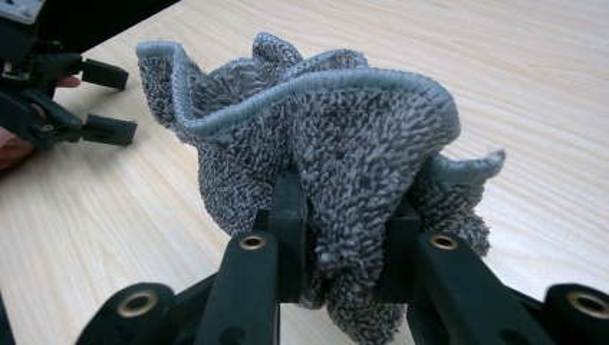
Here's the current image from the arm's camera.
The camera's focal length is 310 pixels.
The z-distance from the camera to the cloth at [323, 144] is 81mm.
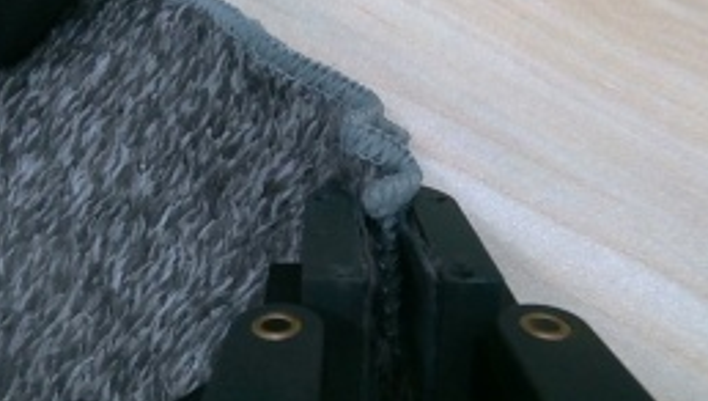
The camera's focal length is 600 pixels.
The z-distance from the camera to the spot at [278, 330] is 69mm.
